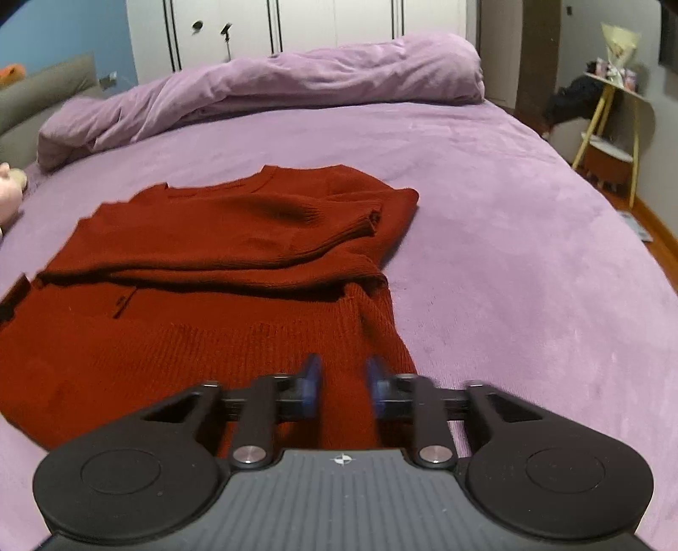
Question: What depth would a depth sensor at the camera report for pixel x=156, y=62? Measure in inches. Leave out the unit.
Answer: 64

Question: hey which is further back, pixel x=559, y=316 or pixel x=225, y=95
Answer: pixel x=225, y=95

Question: the camera and pixel x=421, y=235 less than 22 in apart? True or false?
Answer: true

Question: Pixel x=295, y=458 or pixel x=444, y=351: which one is farther away from the camera?
Answer: pixel x=444, y=351

